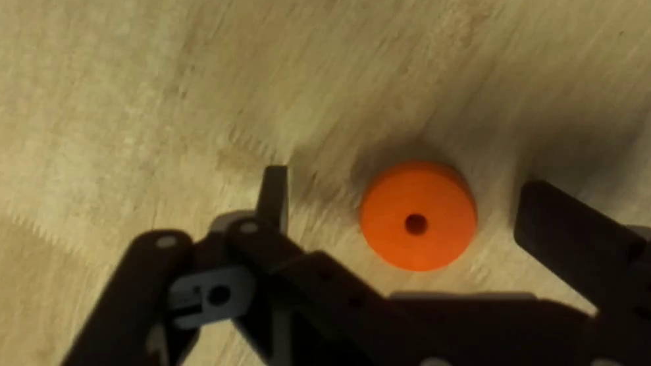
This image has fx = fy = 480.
Measured side to side, is the orange disc larger than 3 inches? (Y/N)
N
Depth reading at the orange disc (inches)? Just the number.
5.9
